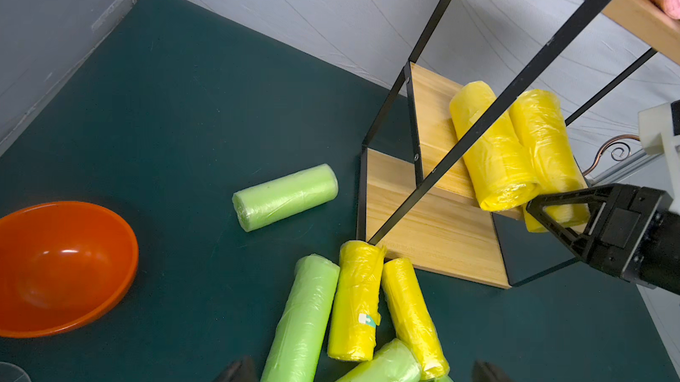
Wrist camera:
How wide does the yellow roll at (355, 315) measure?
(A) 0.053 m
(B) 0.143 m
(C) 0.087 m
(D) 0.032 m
(A) 0.053 m
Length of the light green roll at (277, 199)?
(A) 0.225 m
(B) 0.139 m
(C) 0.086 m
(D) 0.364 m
(B) 0.139 m
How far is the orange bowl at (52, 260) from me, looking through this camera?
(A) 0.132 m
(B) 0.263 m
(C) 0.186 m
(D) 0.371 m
(B) 0.263 m
